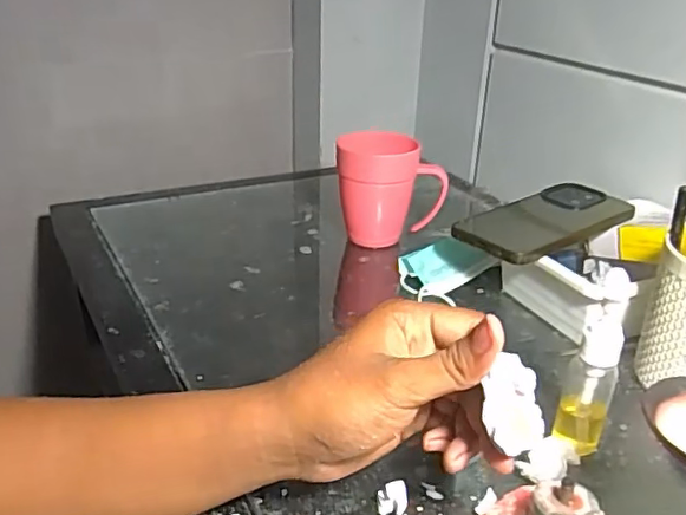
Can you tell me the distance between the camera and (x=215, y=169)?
89.7 cm

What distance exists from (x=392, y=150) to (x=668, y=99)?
25.4cm

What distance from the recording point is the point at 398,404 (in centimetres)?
31.1

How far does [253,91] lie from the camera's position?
89.3cm

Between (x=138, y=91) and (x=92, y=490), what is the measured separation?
611 mm

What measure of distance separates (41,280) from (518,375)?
2.330 ft

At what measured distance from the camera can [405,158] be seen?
0.635 metres

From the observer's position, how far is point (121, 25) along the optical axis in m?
0.803

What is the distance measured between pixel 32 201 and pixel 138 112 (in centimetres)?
16.8

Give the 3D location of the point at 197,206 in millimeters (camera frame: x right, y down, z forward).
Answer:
(-164, -53, 770)

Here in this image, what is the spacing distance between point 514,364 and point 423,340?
51mm

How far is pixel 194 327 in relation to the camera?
21.21 inches

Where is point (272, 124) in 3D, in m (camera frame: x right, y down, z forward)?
(-0.092, -0.169, 0.907)

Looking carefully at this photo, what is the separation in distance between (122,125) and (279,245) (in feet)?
0.993

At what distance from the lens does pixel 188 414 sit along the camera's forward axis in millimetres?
340

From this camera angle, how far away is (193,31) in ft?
2.743

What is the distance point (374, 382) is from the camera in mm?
310

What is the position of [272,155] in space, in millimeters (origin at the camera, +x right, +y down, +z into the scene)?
(-94, -131, 916)
